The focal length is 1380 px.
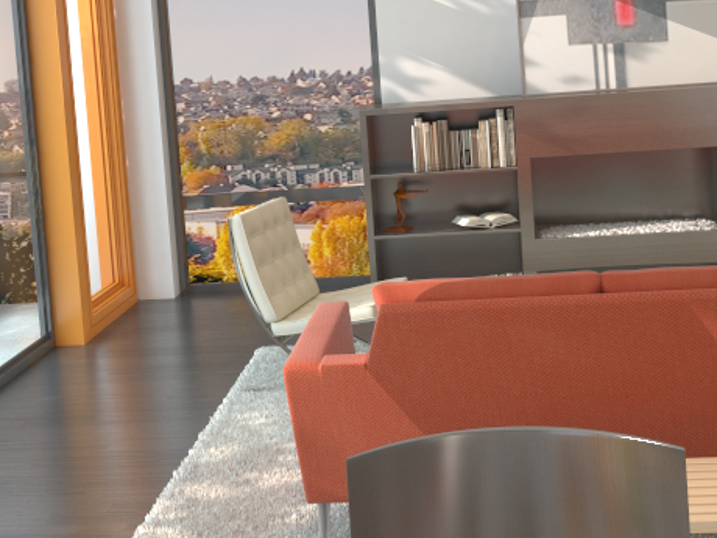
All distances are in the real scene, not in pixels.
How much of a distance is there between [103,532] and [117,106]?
14.5 feet

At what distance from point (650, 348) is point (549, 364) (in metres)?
0.28

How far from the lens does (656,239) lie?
317 inches

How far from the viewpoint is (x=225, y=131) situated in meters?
8.91

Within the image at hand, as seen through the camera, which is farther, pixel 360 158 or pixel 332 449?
pixel 360 158

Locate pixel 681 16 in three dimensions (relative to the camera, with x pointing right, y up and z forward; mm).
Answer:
(1913, 1498, 8210)

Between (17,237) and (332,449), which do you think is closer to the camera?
(332,449)

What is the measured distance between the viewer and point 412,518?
82.0 inches

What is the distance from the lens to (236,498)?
4.80 meters

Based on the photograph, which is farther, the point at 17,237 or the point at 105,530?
the point at 17,237

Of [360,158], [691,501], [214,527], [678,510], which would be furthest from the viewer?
[360,158]

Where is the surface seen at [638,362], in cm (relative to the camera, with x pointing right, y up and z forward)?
(79, -26, 399)

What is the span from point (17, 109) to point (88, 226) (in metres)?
1.12

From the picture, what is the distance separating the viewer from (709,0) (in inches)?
323

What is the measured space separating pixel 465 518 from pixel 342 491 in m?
2.13

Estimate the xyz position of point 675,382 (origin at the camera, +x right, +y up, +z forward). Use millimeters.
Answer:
(895, -318, 4006)

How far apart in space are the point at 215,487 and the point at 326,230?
4.19m

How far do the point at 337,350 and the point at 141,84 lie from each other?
459cm

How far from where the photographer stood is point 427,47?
8.65 meters

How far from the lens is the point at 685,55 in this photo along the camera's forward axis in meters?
8.21

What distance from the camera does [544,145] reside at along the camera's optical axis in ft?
26.3

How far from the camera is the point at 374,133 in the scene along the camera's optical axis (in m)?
8.61

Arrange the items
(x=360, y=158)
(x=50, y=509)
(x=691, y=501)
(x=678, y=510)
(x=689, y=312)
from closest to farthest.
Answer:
(x=678, y=510)
(x=691, y=501)
(x=689, y=312)
(x=50, y=509)
(x=360, y=158)
